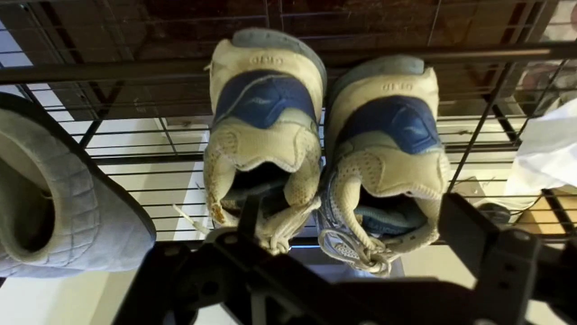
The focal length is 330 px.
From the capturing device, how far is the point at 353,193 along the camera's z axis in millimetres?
234

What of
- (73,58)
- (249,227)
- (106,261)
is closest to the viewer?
(249,227)

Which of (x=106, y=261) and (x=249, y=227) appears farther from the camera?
(x=106, y=261)

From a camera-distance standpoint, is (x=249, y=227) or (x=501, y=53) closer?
(x=249, y=227)

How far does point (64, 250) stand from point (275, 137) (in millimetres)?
252

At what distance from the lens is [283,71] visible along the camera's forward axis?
23.7cm

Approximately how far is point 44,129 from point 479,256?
0.322m

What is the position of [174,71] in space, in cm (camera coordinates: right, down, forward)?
(-9.2, -7.3, 26.2)

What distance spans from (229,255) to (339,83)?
0.197 m

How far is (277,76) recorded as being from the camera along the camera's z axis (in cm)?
23.3

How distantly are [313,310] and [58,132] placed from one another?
0.304m

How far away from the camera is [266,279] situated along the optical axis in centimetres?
8.8

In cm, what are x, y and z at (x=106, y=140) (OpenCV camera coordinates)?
(-37.7, -4.9, 67.9)

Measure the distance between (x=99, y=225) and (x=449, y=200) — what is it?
323 mm

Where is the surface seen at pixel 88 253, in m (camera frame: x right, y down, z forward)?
(-0.207, 0.092, 0.340)

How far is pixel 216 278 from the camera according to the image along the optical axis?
0.114 metres

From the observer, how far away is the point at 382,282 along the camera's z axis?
9.7cm

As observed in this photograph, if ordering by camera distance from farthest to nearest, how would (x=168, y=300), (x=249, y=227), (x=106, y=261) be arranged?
(x=106, y=261) → (x=249, y=227) → (x=168, y=300)

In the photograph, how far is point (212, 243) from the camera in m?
0.114

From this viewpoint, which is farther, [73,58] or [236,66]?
[73,58]

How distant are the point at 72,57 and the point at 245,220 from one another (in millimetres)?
642

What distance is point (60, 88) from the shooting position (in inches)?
25.37

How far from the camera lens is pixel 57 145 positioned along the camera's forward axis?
0.282 m
